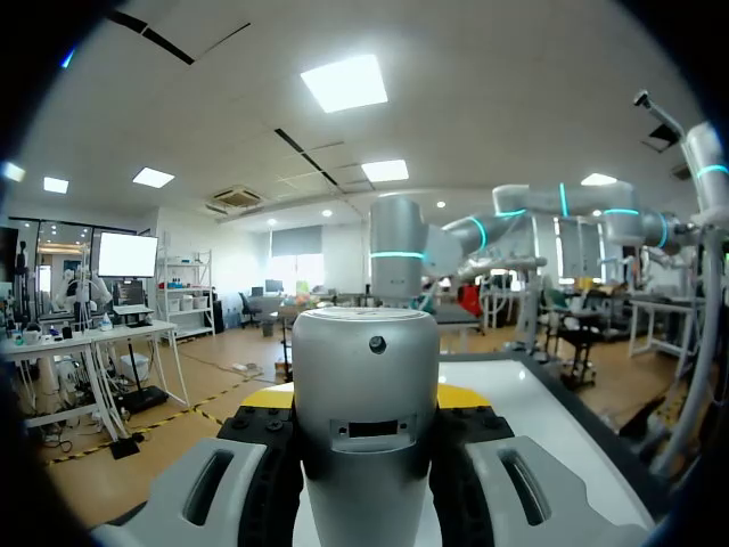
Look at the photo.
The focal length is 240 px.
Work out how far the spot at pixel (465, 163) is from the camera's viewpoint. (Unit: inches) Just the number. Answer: 114.0
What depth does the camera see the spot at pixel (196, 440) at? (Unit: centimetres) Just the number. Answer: 103.5
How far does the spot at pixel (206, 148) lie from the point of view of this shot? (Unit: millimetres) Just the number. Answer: 2037
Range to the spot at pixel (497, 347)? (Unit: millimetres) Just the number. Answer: 3041
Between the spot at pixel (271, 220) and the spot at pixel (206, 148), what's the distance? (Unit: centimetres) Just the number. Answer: 289.2
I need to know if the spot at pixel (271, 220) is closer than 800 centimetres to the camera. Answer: yep
